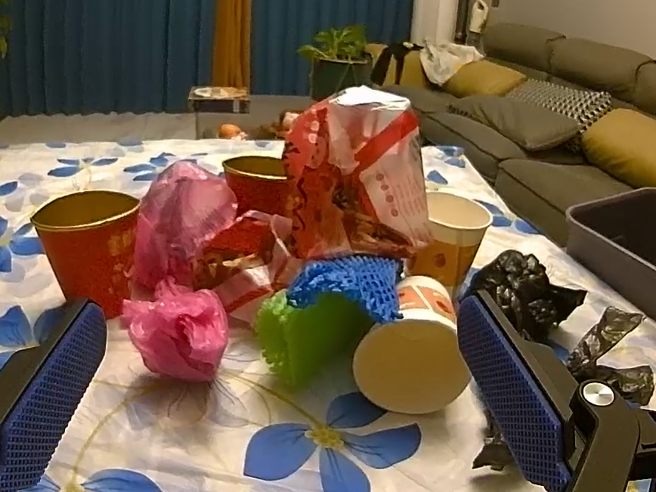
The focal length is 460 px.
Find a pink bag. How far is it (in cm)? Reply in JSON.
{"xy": [189, 202], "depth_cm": 34.8}
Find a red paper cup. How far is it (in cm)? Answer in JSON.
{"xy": [88, 232], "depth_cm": 28.3}
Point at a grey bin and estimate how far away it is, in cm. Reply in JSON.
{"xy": [655, 246], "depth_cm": 47.5}
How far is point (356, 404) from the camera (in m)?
0.255
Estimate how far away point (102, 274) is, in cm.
30.0
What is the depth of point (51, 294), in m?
0.327
